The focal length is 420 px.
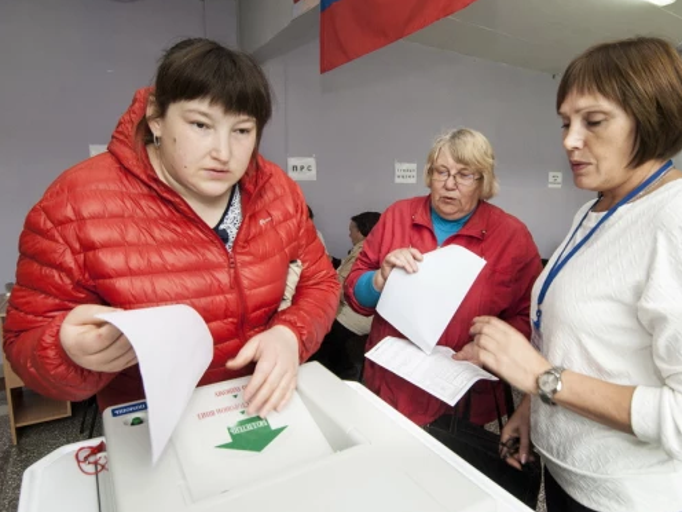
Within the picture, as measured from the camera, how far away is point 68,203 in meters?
0.67

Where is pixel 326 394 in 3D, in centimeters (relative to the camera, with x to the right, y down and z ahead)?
(-2, 21, 65)

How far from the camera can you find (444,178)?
1.31 metres

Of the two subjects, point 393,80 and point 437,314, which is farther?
point 393,80

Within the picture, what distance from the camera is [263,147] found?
11.1 ft

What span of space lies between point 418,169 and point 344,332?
2.10 m

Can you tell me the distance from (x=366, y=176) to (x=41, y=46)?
7.98 ft

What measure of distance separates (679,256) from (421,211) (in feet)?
2.67

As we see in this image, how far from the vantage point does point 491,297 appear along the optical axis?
1.21m

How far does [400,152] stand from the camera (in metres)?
4.00

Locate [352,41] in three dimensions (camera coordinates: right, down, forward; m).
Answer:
(0.05, -0.90, 1.82)

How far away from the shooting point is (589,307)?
2.12ft

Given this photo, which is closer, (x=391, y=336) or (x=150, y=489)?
(x=150, y=489)

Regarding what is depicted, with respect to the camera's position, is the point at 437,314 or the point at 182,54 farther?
the point at 437,314

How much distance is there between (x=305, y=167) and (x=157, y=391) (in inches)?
129

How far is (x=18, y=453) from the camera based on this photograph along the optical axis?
2.18 metres

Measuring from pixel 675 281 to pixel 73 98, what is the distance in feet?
11.3

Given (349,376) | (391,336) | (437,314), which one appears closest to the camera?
(437,314)

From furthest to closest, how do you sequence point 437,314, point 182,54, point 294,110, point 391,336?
point 294,110, point 391,336, point 437,314, point 182,54

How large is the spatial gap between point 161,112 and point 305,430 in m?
0.54

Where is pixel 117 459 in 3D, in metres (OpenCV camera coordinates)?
(-0.26, 0.24, 0.51)

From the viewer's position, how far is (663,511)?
633 millimetres

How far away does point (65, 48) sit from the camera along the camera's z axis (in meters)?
2.89
